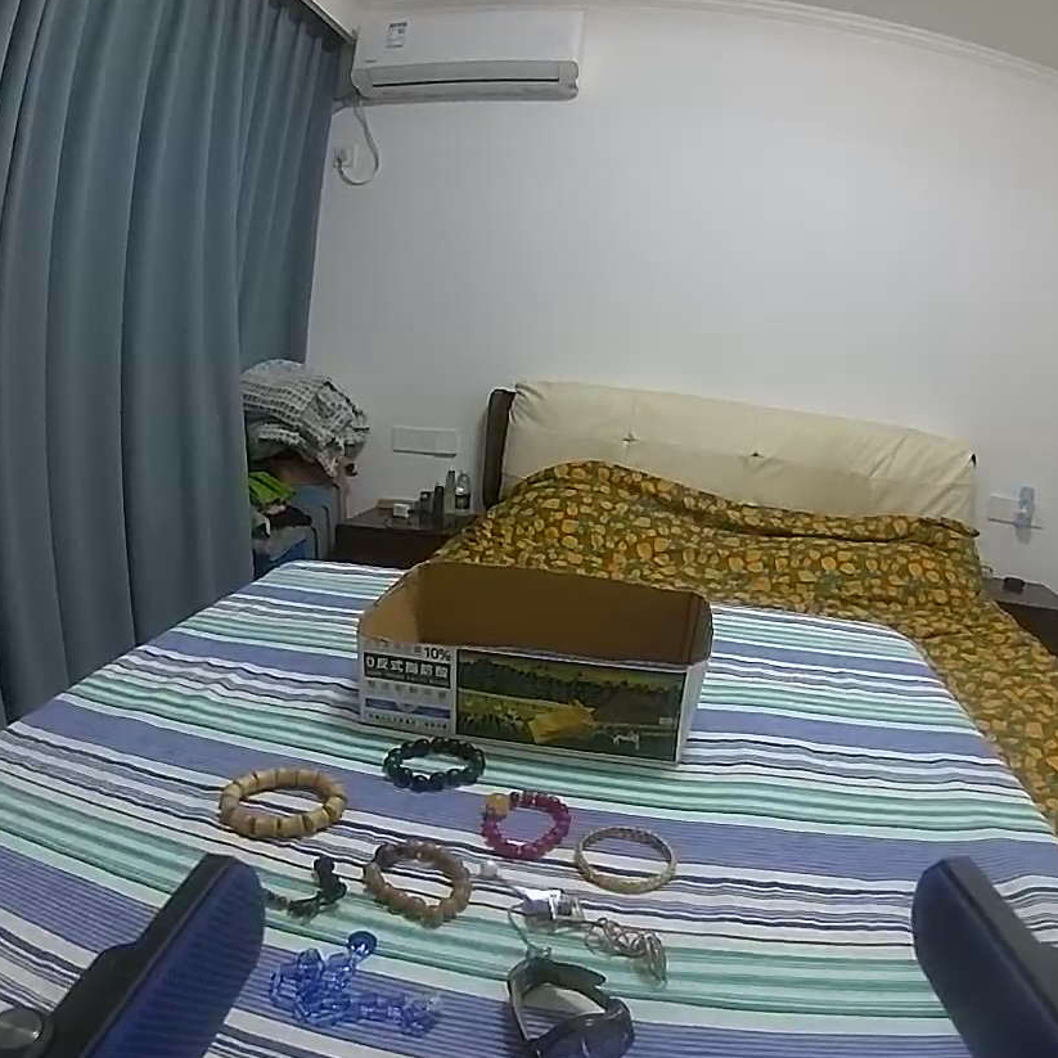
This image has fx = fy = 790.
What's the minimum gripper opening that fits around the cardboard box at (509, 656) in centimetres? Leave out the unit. 28.0
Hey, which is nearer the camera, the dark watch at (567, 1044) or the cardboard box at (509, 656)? dark watch
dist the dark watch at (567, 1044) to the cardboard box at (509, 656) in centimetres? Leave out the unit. 34.7
